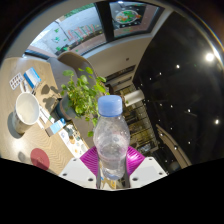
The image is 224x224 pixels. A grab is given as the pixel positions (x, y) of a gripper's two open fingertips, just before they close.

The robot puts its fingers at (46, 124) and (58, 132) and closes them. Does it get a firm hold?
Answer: Yes

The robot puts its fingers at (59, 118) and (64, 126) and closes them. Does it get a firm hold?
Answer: No

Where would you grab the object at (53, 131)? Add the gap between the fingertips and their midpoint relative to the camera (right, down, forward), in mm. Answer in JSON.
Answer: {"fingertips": [[49, 120], [59, 134]], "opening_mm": 82, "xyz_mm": [-269, 74, 334]}

